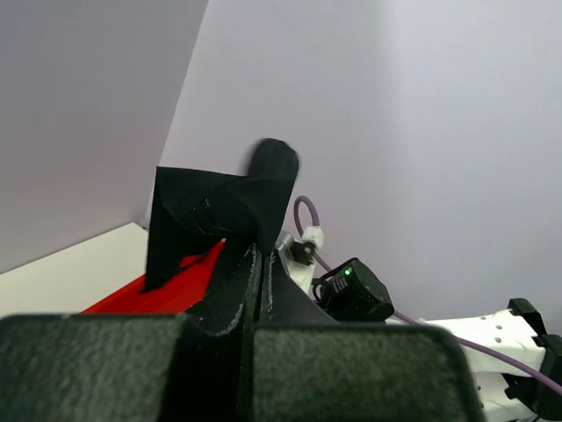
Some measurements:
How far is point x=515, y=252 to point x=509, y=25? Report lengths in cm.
41.6 centimetres
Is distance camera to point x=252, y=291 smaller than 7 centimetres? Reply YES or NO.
NO
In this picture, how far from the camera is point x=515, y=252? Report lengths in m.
0.672 metres
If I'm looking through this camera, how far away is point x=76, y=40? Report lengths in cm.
54.7 centimetres
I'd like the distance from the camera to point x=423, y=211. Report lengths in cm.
71.4 centimetres
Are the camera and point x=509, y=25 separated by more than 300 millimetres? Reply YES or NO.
YES
